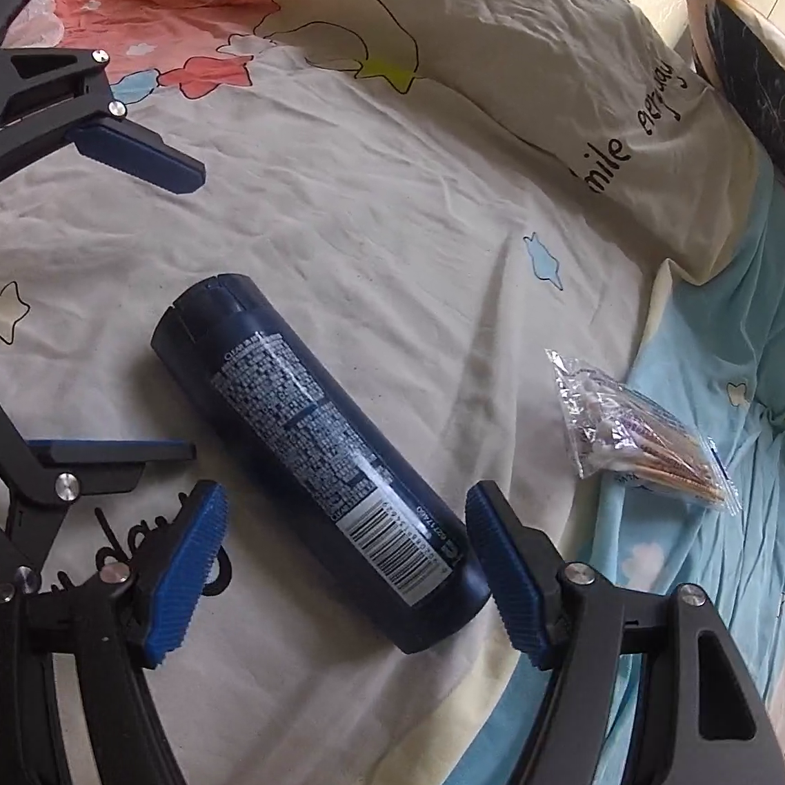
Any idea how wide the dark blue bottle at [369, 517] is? 0.036 meters.
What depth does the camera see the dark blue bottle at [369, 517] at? 0.109 meters.
